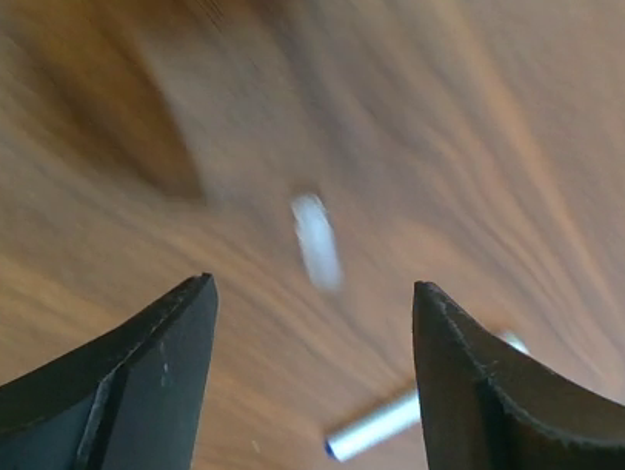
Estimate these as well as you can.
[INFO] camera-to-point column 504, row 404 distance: 7.8 cm.
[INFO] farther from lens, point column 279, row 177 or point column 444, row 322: Point column 279, row 177.
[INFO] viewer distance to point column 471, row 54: 13.8 cm.
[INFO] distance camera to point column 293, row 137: 14.7 cm.
